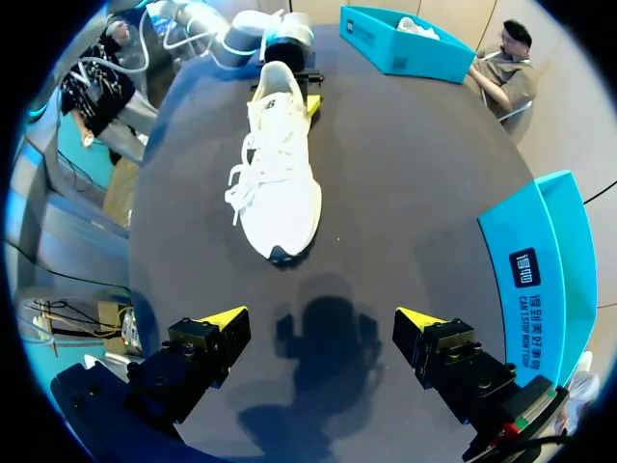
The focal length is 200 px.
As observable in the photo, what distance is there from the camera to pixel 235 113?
341 millimetres

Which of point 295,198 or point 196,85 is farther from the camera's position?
point 196,85

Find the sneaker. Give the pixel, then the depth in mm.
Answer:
(281,164), 222 mm

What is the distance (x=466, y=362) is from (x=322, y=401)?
24.4cm

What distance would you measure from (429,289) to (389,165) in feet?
0.65

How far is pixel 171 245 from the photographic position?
0.27 meters

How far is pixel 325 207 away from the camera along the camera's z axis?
0.28m

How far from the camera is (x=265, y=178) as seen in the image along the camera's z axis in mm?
217

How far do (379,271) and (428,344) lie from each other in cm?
18.6

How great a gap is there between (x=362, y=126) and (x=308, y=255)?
246mm

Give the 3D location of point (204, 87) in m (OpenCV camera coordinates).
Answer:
(-0.336, -0.429, 0.388)

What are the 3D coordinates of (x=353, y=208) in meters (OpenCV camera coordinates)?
(0.043, -0.040, 0.279)

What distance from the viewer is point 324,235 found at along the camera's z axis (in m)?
0.27

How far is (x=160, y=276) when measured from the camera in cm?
25.4

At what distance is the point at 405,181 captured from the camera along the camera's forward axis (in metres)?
0.29

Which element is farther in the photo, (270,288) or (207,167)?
(207,167)

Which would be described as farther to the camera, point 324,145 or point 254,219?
point 324,145

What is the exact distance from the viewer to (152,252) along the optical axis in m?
0.27
